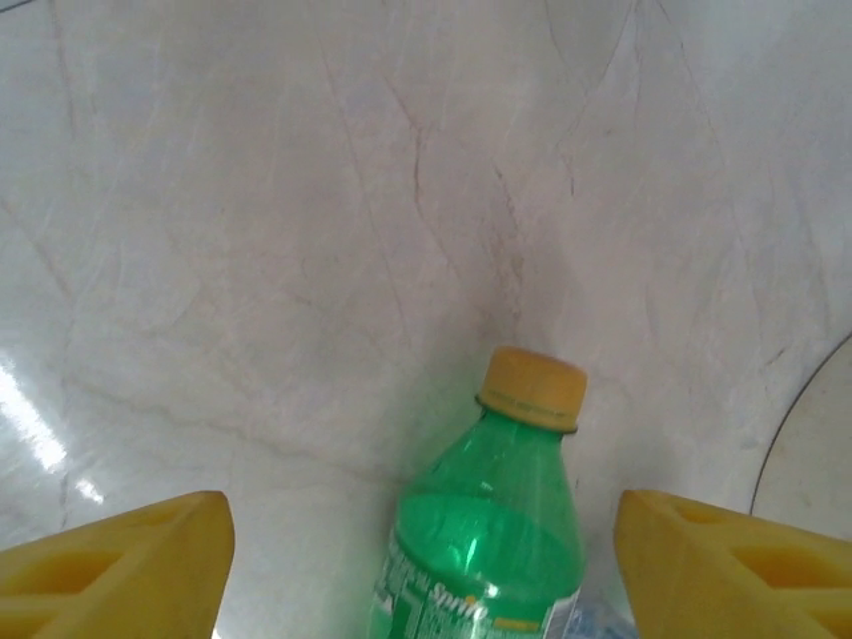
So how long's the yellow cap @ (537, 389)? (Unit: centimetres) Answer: 2.8 centimeters
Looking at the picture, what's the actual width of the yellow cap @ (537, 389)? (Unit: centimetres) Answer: 2.0 centimeters
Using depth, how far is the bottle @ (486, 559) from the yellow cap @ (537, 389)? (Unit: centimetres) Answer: 4.8 centimeters
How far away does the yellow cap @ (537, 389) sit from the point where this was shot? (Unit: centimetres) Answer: 14.9 centimeters
